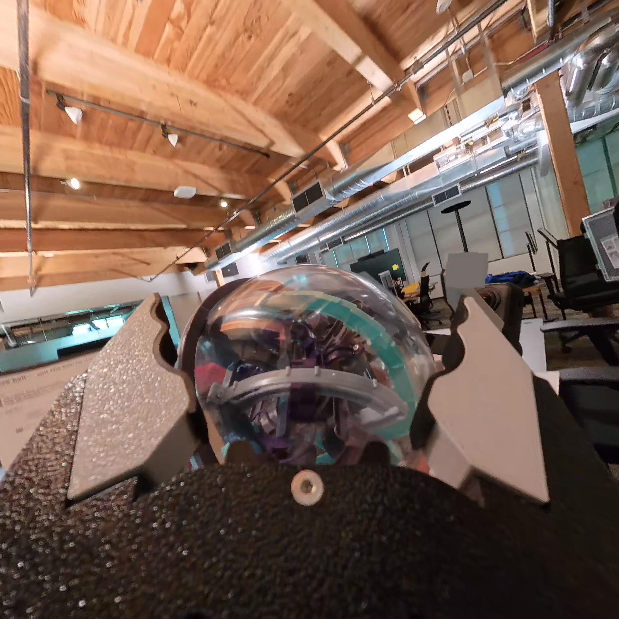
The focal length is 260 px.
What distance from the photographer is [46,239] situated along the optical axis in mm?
4251

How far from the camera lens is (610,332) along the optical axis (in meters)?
2.398

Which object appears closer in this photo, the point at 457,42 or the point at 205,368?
the point at 205,368

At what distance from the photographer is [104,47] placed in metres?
1.921

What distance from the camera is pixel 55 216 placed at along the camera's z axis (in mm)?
3465

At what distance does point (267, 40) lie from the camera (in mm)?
2274

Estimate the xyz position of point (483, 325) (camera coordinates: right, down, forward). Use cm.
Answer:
(6.7, 0.6, 10.0)

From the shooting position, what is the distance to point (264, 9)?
203.2cm

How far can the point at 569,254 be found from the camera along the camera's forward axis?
2296mm

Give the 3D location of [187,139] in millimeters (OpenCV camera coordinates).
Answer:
(-1490, -2075, 3162)

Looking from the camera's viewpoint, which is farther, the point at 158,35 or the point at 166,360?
the point at 158,35

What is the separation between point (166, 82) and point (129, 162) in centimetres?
124.3

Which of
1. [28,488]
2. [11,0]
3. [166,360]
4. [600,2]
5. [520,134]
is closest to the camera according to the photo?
[28,488]

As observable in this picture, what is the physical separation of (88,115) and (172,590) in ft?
12.360

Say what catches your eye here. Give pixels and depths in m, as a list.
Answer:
- maze ball (311,361): 0.124 m

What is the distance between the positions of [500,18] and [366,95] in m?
1.427

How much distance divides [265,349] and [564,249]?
3200mm

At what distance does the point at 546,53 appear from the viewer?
7.890ft
